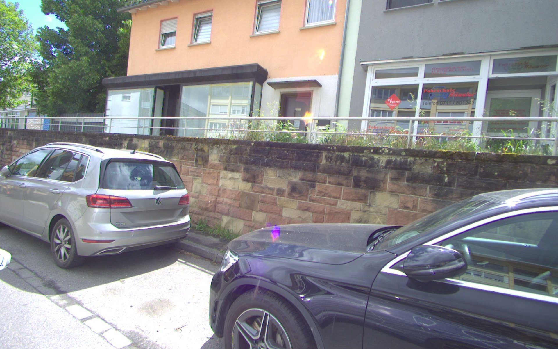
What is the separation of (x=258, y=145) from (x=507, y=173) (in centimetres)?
360

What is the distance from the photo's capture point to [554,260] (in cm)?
235

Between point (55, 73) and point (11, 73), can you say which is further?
point (11, 73)

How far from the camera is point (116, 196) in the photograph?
11.9ft

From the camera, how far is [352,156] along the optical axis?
4.34 m

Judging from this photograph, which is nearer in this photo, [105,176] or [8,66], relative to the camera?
[105,176]

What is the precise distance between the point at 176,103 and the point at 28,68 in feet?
47.6

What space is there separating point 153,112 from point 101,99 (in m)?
5.10

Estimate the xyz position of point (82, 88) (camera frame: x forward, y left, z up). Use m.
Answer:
(15.65, 10.80, 4.91)

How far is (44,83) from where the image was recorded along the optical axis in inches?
656

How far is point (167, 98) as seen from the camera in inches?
481

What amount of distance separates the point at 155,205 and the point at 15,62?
22930 millimetres

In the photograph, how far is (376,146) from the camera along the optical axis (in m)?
4.18

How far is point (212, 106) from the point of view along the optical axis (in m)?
10.6

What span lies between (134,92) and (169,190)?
34.9ft

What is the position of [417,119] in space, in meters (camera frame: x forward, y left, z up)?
(4.04, -1.94, 0.85)

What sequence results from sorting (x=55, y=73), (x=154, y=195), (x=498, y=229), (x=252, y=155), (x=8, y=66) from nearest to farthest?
1. (x=498, y=229)
2. (x=154, y=195)
3. (x=252, y=155)
4. (x=55, y=73)
5. (x=8, y=66)

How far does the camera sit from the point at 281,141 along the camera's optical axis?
16.2 ft

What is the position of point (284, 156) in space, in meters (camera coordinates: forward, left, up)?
(4.92, -0.07, 0.42)

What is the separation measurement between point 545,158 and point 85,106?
18.4 m

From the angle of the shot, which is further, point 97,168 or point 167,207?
point 167,207

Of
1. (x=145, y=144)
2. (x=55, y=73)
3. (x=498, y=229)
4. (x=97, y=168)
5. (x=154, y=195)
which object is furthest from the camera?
(x=55, y=73)

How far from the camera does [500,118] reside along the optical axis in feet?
11.6
